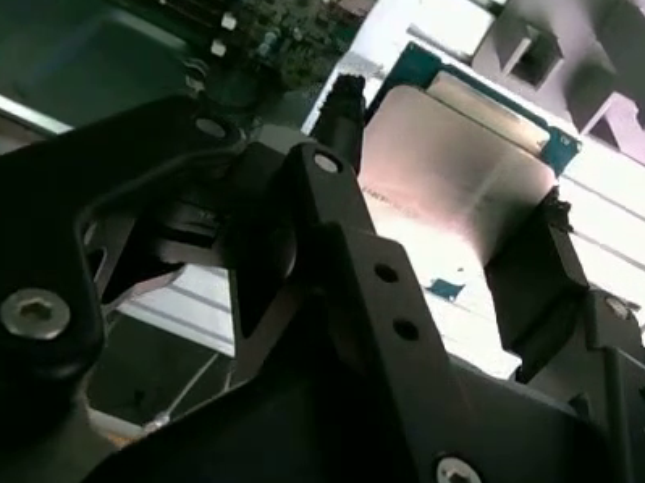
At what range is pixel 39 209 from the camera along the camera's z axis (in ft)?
0.26

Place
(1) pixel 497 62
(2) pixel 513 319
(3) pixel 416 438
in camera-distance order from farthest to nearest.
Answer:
(1) pixel 497 62, (2) pixel 513 319, (3) pixel 416 438

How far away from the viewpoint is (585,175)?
47.7cm

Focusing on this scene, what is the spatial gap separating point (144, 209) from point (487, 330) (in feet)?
1.73

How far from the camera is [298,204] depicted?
10.1cm

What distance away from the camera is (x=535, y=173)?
0.14 metres

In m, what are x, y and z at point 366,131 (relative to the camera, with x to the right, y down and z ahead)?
(0.010, -0.024, 0.138)

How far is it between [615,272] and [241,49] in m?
0.36

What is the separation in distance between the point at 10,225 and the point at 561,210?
0.11 meters

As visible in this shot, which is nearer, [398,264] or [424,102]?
[398,264]

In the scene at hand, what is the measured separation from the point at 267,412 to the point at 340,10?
1.217 ft

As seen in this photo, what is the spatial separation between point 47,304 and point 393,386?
0.04m

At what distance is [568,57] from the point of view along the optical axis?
0.42 m

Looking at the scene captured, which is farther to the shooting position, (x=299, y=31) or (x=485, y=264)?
(x=299, y=31)

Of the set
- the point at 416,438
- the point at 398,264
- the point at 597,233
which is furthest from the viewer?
the point at 597,233

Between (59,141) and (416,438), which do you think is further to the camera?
(59,141)

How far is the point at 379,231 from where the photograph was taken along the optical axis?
5.66 inches

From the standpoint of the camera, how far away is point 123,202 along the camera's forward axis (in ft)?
0.29

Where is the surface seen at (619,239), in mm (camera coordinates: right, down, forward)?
(247, -1, 510)

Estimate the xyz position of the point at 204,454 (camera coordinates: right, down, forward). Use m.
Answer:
(-0.011, 0.020, 0.064)

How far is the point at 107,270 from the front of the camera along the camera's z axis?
0.310 feet

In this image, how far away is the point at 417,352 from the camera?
0.248 ft
